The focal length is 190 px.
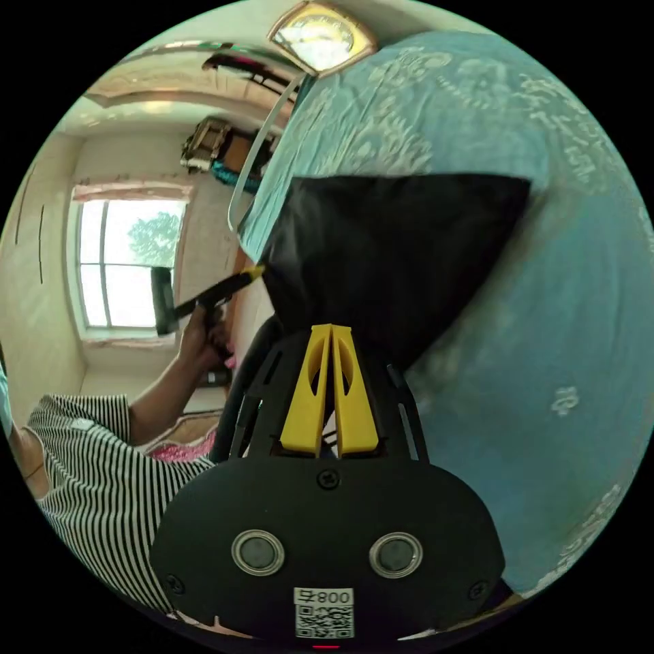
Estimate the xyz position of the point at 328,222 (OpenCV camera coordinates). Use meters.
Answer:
(0.003, -0.170, 0.264)

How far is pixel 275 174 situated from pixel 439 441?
937 mm

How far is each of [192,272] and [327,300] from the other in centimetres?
368.7

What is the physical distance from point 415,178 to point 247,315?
9.963ft

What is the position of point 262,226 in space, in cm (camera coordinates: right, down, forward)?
(-24.5, -41.0, 64.3)

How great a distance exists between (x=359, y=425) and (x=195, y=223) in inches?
141.88

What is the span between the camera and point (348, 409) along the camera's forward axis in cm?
7.1

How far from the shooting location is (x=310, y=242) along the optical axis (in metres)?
0.290

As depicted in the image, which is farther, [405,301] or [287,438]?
[405,301]

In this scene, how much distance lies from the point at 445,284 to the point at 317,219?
0.727 feet

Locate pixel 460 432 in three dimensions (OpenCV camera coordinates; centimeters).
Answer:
(13.6, 10.0, 14.8)

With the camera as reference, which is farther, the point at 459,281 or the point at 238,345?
the point at 238,345

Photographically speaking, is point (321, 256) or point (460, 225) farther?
point (321, 256)

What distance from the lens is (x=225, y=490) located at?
1.52 inches

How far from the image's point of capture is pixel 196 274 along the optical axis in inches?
114.99

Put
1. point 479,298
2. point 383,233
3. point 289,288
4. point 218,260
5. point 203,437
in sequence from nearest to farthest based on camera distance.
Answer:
point 479,298
point 383,233
point 289,288
point 203,437
point 218,260

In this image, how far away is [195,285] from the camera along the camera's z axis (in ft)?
9.938

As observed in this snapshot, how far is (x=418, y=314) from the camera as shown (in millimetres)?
188

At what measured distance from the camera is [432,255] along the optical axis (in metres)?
0.174

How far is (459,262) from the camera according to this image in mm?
154

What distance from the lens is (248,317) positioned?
282.5 cm

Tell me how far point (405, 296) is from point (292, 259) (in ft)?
0.691

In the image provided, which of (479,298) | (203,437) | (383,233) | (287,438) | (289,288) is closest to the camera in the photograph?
(287,438)
